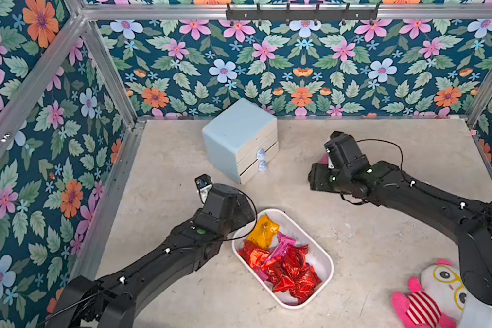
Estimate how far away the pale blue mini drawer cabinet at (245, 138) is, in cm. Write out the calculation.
Actual span ≈ 20.2 cm
Edge pixels: (220, 163), (270, 113)
Span in the image = √((270 − 220)² + (163 − 113)²) = 71 px
Focal length ≈ 360 px
Depth = focal length × actual span ÷ span in the image = 360 × 20.2 ÷ 71 = 102.4 cm
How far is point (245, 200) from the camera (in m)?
0.836
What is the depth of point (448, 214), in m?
0.533
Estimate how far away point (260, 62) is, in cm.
109.7
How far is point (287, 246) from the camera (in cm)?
89.4
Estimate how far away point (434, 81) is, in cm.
115.4
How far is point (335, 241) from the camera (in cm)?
94.7
